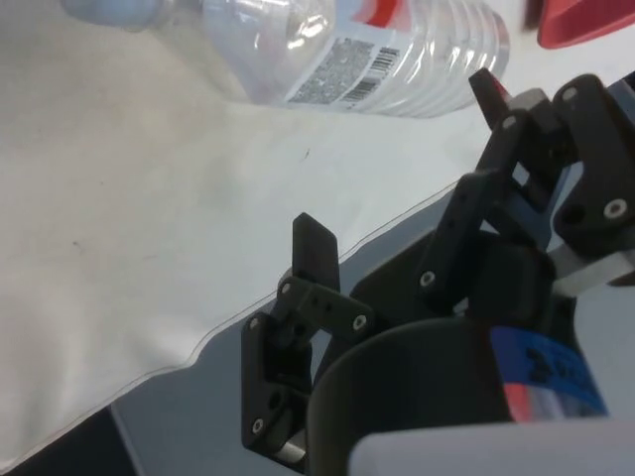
Prompt: Can you measure the point at (x=395, y=202) to the bottle at (x=397, y=50)?
A. 0.262 metres
B. 0.379 metres
Response: B

Prompt: Along the viewing direction, how far away is the point at (x=88, y=416)?
A. 0.722 metres
B. 0.345 metres
Response: A

Prompt: Please report the distance between the lens and the point at (x=427, y=157).
A. 1.161 metres
B. 0.544 metres
Response: B

Prompt: So how far is the point at (x=244, y=307) from the point at (x=57, y=123)?
A. 0.794 metres
B. 0.210 metres
C. 0.408 metres
Response: C

